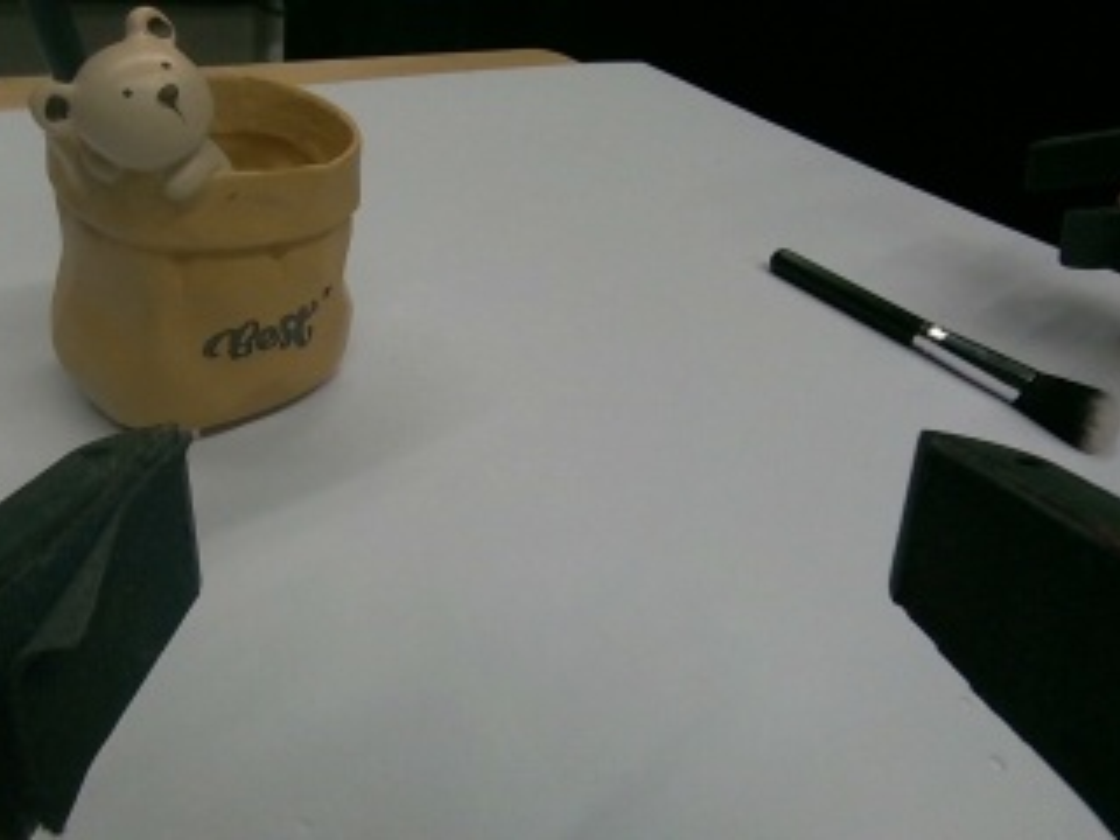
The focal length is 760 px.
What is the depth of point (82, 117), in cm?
15.0
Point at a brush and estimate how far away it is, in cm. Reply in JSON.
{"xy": [1072, 411], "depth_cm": 29.4}
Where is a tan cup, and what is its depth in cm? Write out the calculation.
Location: (197, 299)
Endpoints: (64, 252), (344, 252)
Size in pixels = 344 − 64 = 280 px
Real size ≈ 7.0 cm
Depth = focal length × real size / size in pixels = 760 × 7.0 / 280 = 19.0 cm
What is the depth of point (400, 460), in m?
0.22
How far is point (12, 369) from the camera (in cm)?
22.3
